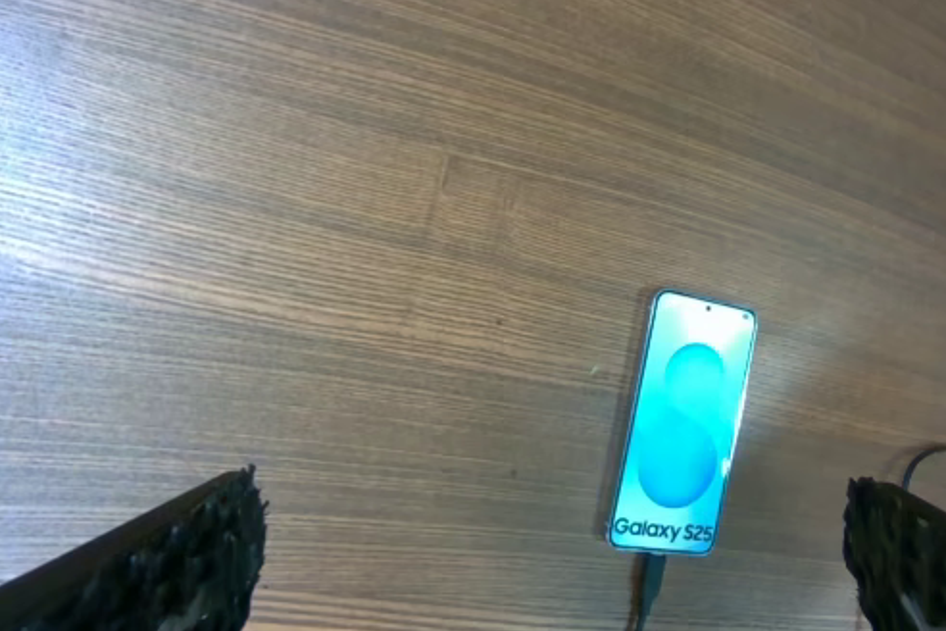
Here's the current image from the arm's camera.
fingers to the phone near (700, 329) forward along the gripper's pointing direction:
24.2 cm
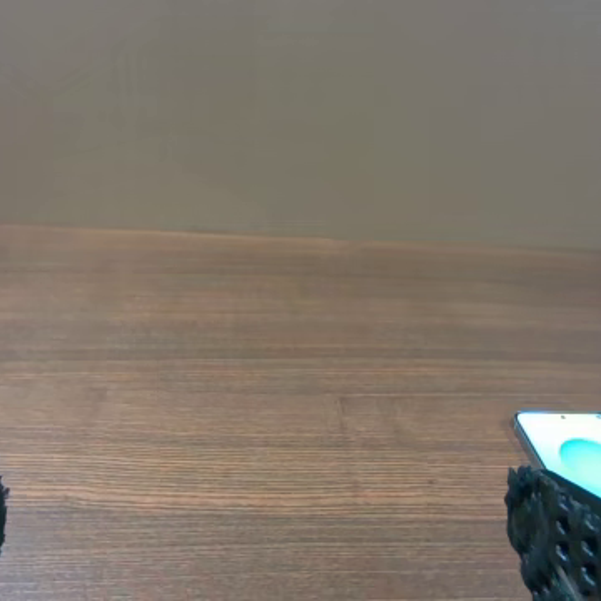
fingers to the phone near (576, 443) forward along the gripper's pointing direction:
20.5 cm
